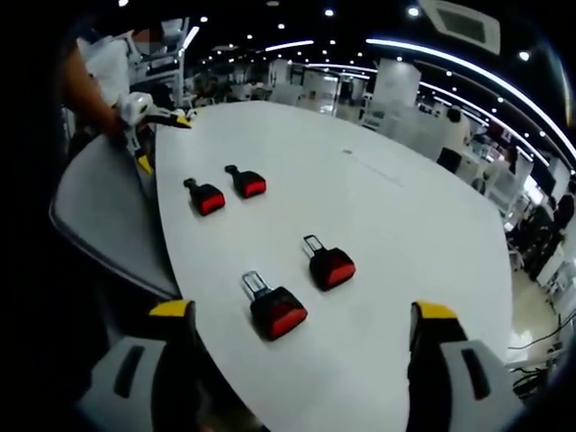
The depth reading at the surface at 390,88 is 290 cm.
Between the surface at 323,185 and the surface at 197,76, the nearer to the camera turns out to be the surface at 323,185.
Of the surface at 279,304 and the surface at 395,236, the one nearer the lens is the surface at 279,304.
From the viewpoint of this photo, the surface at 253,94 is 402 cm away.
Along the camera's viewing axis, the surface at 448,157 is 109 cm out.
